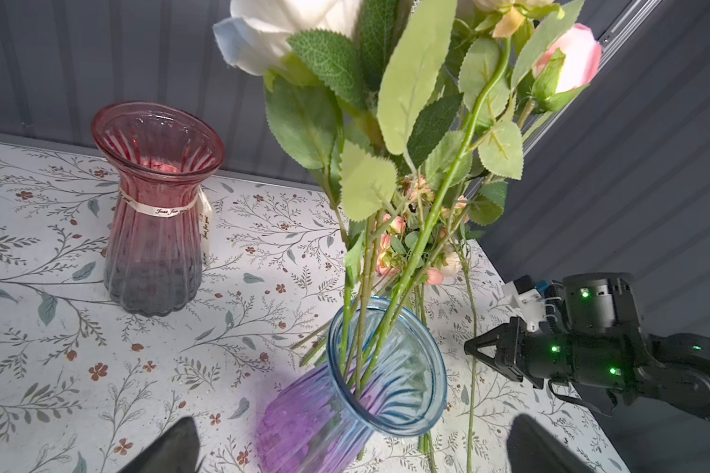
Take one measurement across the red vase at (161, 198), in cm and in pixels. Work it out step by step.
Physical span: about 21.9 cm
Edges: (154, 103), (171, 311)
Apparent span = sqrt((171 - 154)^2 + (311 - 103)^2) = 209 px
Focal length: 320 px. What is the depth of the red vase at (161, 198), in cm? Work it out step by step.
Depth = focal length * physical span / apparent span = 320 * 21.9 / 209 = 33.5 cm
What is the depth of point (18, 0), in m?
0.380
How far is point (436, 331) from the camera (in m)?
0.596
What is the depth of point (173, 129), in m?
0.308
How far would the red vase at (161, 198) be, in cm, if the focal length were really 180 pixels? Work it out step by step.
Depth = focal length * physical span / apparent span = 180 * 21.9 / 209 = 18.9 cm
